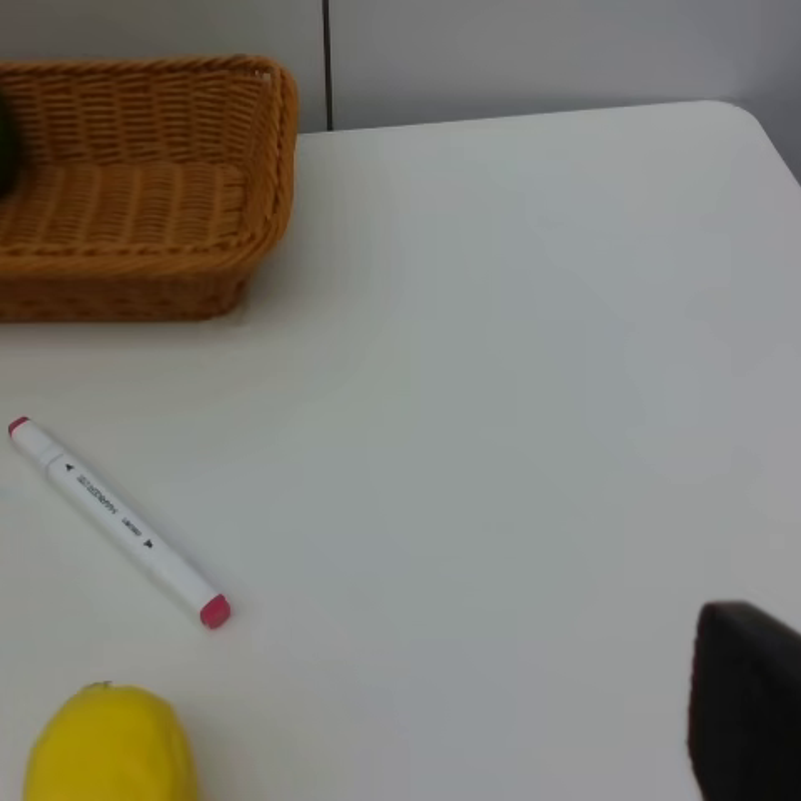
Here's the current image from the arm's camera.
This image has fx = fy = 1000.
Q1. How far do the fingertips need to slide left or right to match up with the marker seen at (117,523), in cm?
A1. left 8.3cm

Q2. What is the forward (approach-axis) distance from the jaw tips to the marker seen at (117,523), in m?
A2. 0.285m

